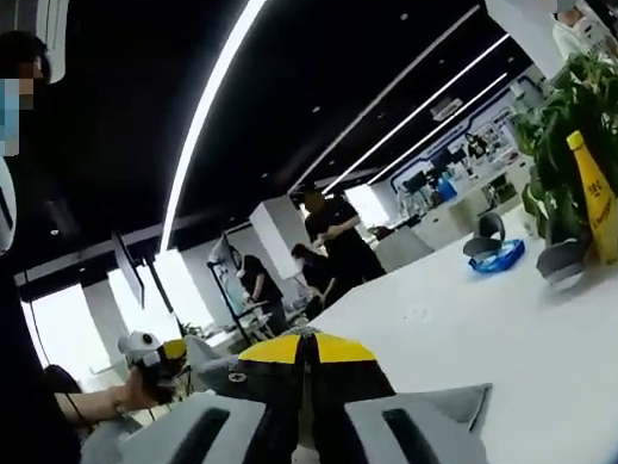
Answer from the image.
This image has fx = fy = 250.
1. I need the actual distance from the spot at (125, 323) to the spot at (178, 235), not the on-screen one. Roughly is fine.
approximately 2.2 meters
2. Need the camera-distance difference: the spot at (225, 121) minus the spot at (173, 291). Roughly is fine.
approximately -1.7 meters
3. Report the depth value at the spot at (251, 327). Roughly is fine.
approximately 2.5 meters
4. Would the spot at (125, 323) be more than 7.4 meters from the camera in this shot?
no
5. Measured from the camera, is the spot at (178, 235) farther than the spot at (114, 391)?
yes
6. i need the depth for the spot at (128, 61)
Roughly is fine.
approximately 1.3 meters
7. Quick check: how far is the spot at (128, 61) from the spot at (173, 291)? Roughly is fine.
approximately 4.2 meters
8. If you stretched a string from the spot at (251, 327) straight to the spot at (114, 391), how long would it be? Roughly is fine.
approximately 2.3 meters
